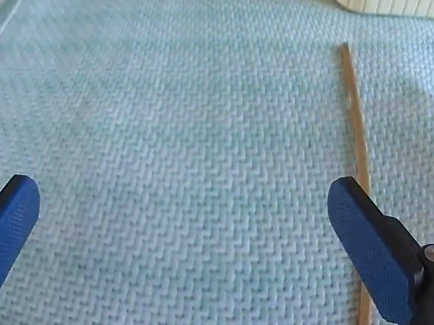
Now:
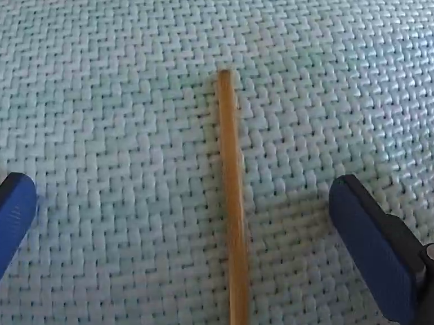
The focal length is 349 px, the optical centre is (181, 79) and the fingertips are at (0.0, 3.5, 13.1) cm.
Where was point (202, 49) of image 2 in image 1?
[331, 36]
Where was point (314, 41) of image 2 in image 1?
[386, 38]
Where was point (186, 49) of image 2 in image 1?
[325, 35]
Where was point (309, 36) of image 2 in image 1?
[383, 36]
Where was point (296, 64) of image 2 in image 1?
[376, 46]
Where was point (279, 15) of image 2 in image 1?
[369, 27]
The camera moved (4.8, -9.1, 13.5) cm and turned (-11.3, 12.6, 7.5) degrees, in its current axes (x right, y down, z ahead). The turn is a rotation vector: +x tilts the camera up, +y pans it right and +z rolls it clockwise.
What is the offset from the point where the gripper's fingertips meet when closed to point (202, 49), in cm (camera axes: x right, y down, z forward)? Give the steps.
Same point in image 1: (331, 36)
Lens distortion: too large to triangulate
Depth ≈ 14.4 cm
Right of the camera = (x - centre x) · depth / focal length = (202 - 181) · 14.4 / 349 = 0.9 cm
Down from the camera = (y - centre y) · depth / focal length = (49 - 79) · 14.4 / 349 = -1.2 cm
Offset = (right, down, depth) - fingertips = (0.9, -1.2, 14.4) - (0.0, 3.5, 13.1) = (0.9, -4.7, 1.3) cm
Between the fingers? no
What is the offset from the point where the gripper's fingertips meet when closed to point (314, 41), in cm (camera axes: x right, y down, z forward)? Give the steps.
Same point in image 1: (386, 38)
Lens distortion: too large to triangulate
Depth ≈ 14.5 cm
Right of the camera ≈ 5.9 cm
Down from the camera ≈ -1.7 cm
Offset = (right, down, depth) - fingertips = (5.9, -1.7, 14.5) - (0.0, 3.5, 13.1) = (5.9, -5.2, 1.4) cm
Between the fingers? no
